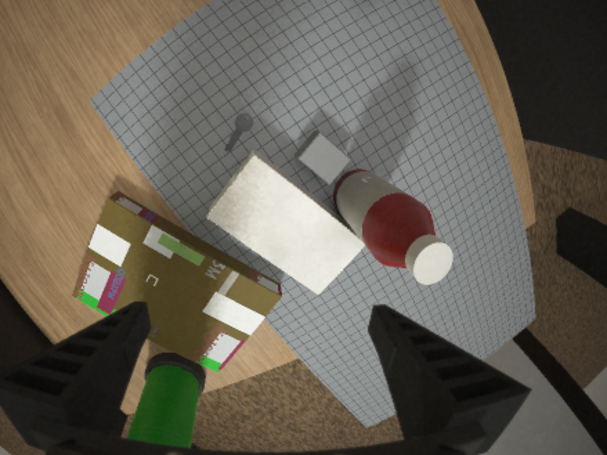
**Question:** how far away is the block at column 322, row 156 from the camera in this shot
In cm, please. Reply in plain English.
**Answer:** It's 29.6 cm away.

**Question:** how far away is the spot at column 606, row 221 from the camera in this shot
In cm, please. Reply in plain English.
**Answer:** It's 174.5 cm away.

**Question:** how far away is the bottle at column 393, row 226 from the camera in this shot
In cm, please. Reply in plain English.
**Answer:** It's 21.9 cm away.

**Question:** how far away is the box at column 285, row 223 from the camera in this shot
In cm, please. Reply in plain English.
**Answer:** It's 30.0 cm away.

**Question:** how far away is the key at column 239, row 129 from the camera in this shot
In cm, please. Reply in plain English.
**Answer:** It's 30.1 cm away.

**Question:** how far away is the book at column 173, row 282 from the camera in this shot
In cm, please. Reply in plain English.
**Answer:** It's 32.4 cm away.

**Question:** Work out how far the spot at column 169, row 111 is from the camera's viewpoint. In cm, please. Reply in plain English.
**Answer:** That's 28.6 cm.

